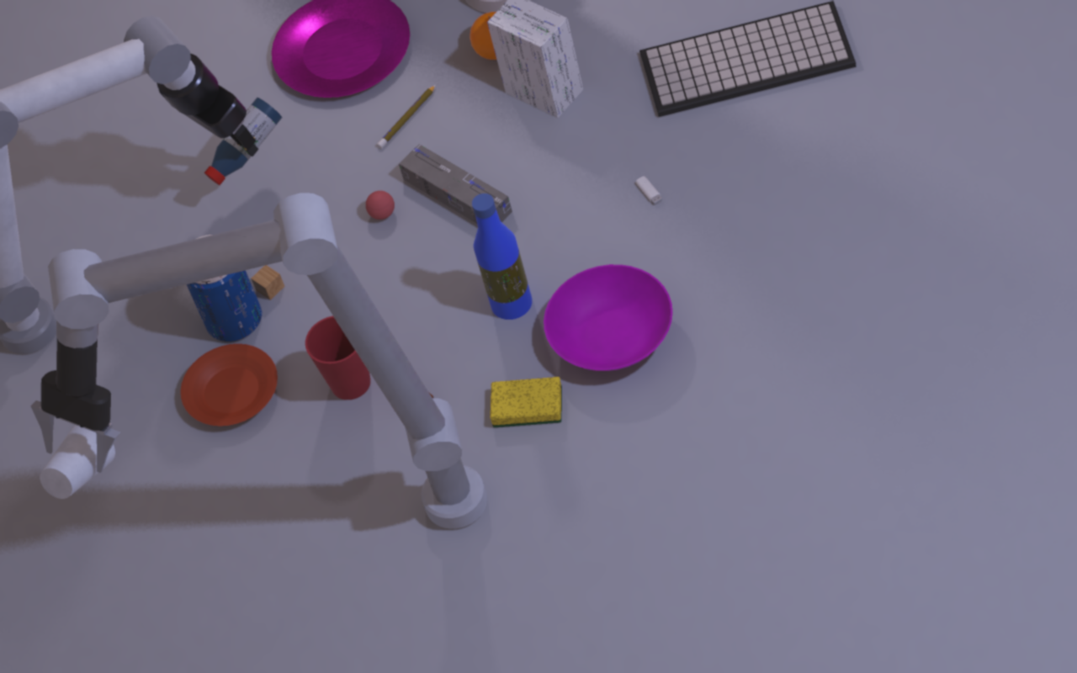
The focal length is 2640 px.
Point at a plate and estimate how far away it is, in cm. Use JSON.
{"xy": [340, 45], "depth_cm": 408.8}
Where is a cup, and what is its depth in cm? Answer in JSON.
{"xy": [337, 359], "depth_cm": 370.8}
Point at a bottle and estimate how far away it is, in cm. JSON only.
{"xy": [234, 153], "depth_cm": 385.0}
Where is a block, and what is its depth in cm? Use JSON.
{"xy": [267, 282], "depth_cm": 380.4}
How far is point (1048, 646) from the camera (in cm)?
330.0
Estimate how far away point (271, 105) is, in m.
4.044
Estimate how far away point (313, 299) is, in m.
3.811
